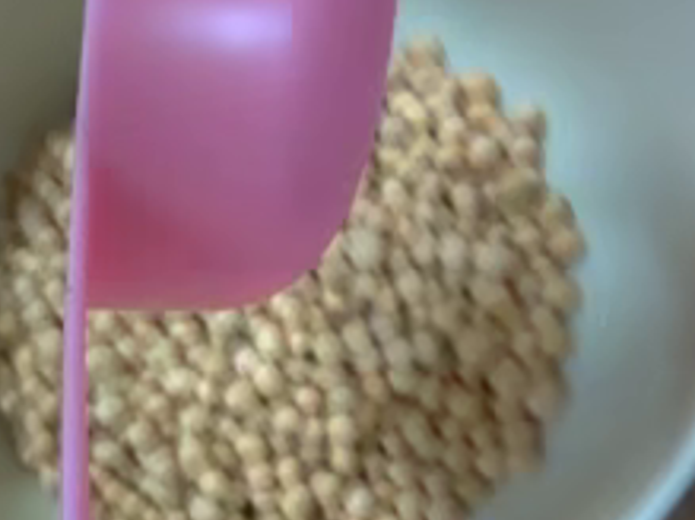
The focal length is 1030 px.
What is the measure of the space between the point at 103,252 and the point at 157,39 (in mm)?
22

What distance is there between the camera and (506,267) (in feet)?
0.72

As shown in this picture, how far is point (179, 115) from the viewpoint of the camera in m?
0.10

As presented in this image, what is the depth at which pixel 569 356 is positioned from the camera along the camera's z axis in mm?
217

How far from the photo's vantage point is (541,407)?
0.21 metres

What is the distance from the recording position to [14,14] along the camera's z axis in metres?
0.21

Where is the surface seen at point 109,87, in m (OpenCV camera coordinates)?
(-0.022, -0.016, 0.096)

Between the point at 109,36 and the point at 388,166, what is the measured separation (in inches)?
5.31

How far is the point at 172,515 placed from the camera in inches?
8.22

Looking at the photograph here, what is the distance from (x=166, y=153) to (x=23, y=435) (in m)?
0.13

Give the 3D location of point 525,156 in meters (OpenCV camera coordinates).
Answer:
(0.034, -0.021, 0.228)

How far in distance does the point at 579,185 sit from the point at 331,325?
0.184ft

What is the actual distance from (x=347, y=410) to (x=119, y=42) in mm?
129

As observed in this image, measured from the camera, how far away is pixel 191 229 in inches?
4.09

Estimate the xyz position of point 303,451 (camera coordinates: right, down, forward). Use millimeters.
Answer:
(-9, 39, 213)

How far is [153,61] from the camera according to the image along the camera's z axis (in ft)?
0.31

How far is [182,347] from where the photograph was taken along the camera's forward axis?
211 mm

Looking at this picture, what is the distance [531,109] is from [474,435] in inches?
2.68
